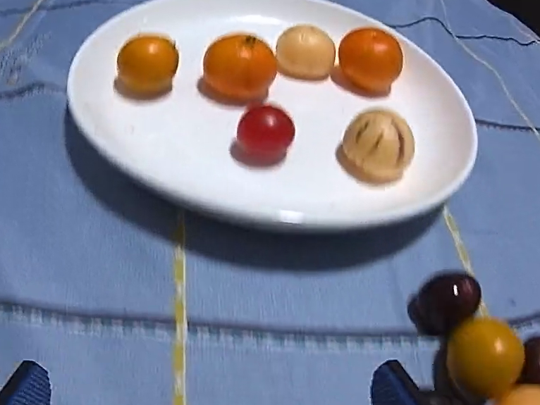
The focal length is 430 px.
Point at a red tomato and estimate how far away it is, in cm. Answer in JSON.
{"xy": [266, 132], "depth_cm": 21.6}
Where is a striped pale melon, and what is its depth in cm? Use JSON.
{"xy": [376, 144], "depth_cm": 21.0}
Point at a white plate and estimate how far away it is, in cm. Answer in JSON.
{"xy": [160, 146], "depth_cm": 23.7}
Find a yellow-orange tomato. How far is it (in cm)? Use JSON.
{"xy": [147, 63], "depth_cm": 24.3}
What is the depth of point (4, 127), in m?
0.255
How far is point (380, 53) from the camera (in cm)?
25.8
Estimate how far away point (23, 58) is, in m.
0.304
